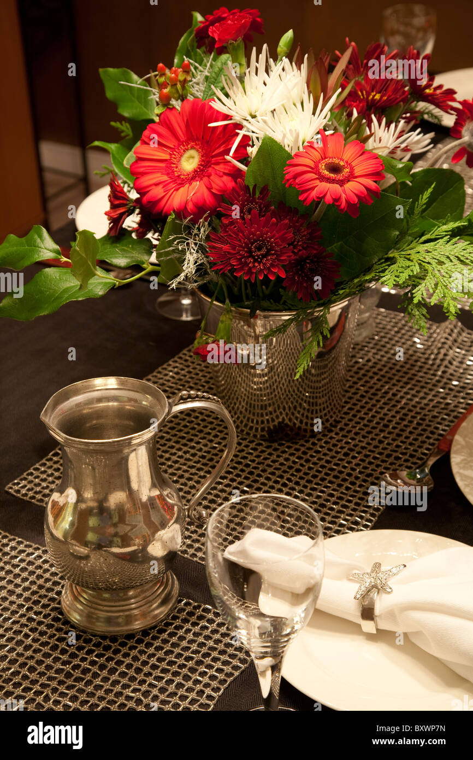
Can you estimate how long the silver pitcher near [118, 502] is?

approx. 0.188 m

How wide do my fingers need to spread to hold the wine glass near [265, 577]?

approx. 0.075 m

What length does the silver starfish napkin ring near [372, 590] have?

approx. 0.052 m

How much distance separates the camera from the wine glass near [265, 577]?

approx. 0.742 m

